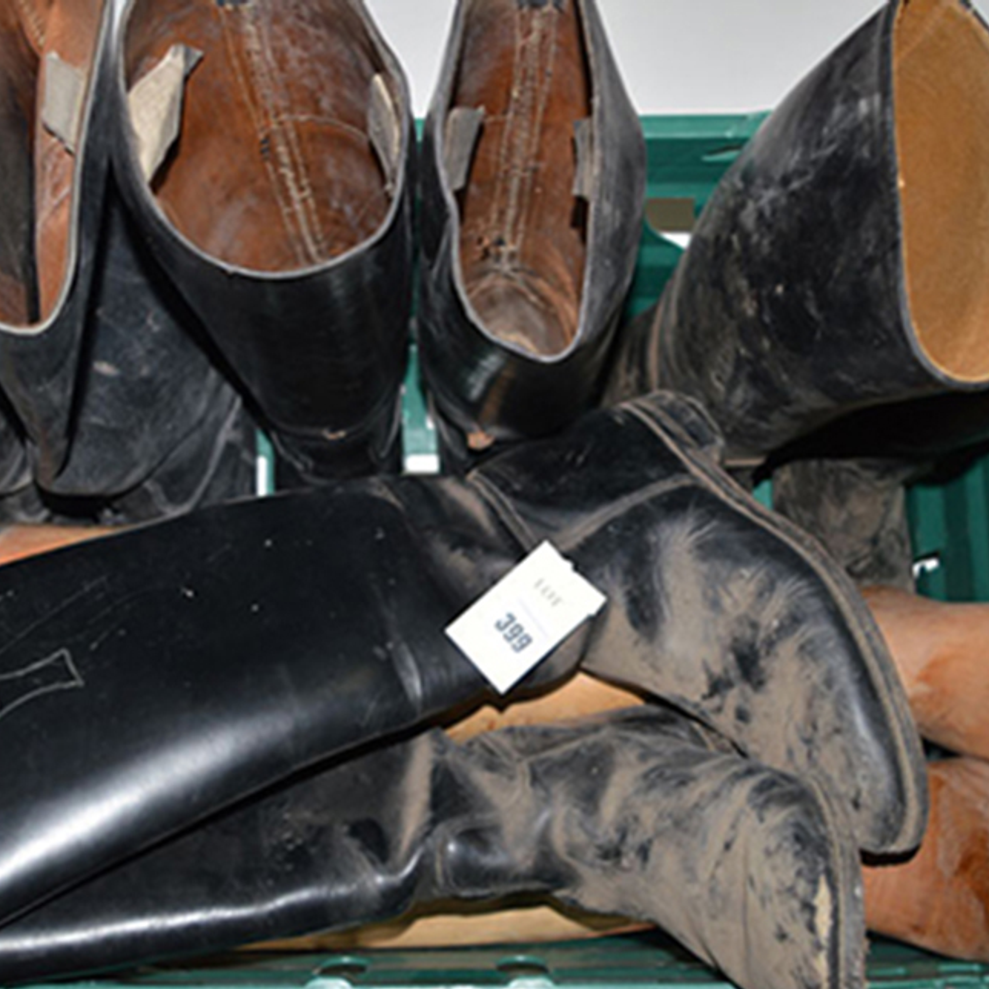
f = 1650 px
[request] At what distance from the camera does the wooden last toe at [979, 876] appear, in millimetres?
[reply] 672
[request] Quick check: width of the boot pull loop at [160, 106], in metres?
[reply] 0.021
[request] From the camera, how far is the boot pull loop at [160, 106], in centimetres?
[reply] 64.2
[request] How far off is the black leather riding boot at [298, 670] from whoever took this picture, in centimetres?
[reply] 61.3
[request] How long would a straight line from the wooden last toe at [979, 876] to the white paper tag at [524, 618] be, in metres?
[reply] 0.217
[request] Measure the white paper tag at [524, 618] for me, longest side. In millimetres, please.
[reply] 54
